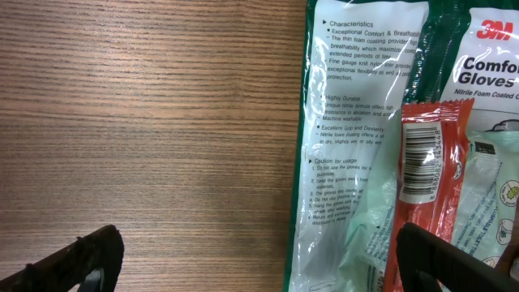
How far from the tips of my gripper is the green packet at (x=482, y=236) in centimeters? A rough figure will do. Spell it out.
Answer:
Eleven centimetres
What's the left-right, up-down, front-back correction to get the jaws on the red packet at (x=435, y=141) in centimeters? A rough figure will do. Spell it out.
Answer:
Right: seven centimetres, then up: three centimetres, then forward: two centimetres
